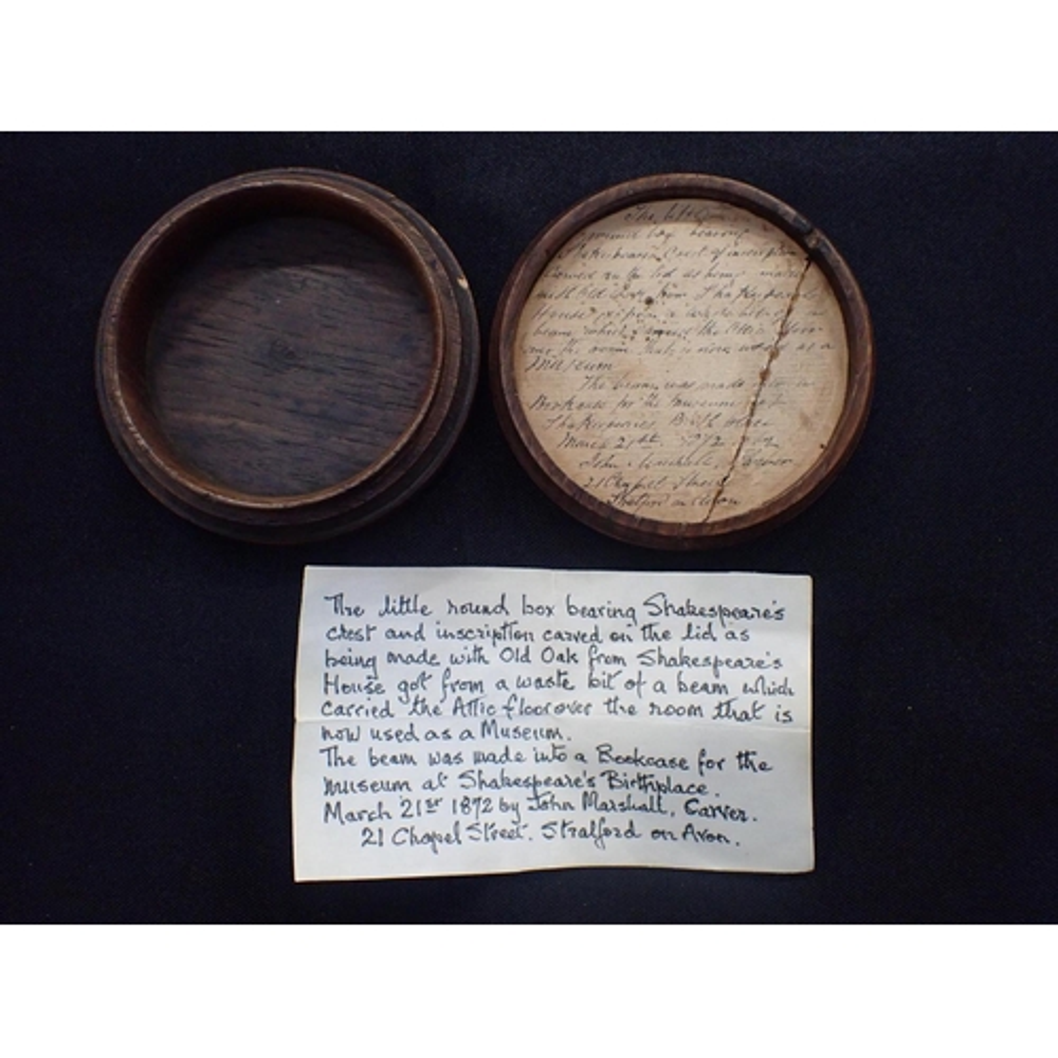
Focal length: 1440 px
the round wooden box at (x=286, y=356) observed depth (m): 0.350
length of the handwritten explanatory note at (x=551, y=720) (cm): 12.6
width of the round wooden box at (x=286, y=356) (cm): 9.3
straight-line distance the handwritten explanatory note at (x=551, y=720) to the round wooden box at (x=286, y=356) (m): 0.110
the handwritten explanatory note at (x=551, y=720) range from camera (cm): 35.5
